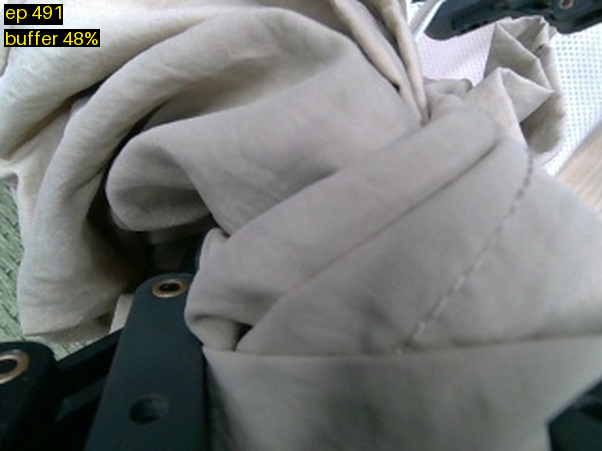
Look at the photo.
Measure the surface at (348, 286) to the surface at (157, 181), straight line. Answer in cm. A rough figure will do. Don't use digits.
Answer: Five centimetres
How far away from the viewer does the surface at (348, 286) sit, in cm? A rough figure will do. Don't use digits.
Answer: Seven centimetres
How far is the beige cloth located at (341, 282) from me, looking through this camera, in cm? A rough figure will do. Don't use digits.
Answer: Seven centimetres
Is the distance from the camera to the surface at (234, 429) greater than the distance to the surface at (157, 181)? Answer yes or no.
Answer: No
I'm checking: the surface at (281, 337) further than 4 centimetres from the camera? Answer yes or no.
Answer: Yes
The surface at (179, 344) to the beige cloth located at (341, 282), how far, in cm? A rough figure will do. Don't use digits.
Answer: Three centimetres
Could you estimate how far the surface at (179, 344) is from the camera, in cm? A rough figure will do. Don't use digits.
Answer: Seven centimetres
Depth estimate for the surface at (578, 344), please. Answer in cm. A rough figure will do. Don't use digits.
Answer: Six centimetres
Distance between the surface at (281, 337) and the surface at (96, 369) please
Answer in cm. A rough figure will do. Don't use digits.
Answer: Four centimetres
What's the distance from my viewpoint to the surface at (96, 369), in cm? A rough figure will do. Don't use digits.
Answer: Seven centimetres
